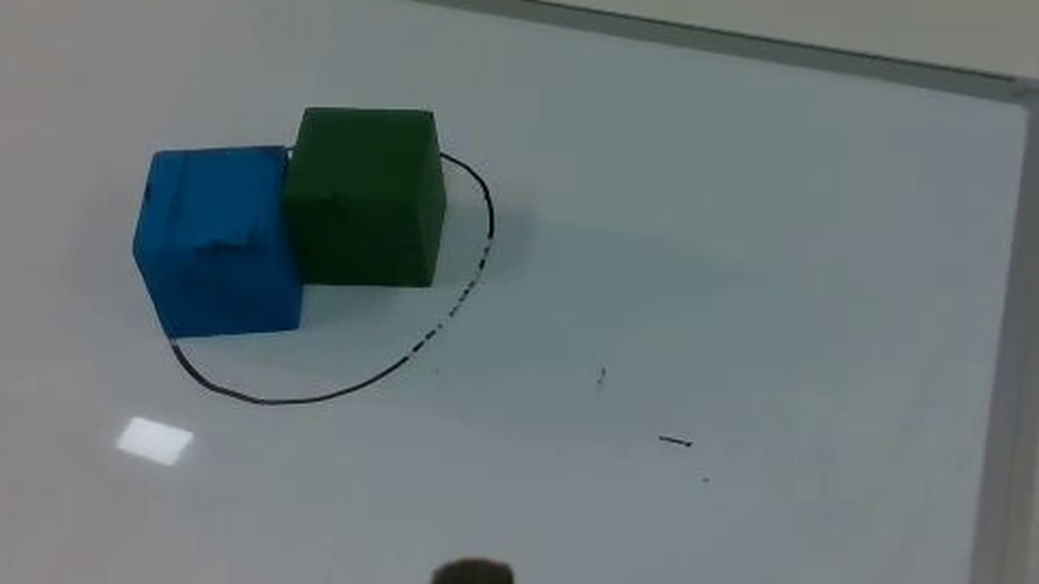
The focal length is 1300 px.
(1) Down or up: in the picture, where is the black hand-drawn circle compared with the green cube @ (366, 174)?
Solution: down
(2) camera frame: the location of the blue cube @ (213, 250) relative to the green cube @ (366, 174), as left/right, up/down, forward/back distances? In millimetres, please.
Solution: left 49 / down 28 / back 18
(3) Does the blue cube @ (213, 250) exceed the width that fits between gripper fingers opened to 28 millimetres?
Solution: yes
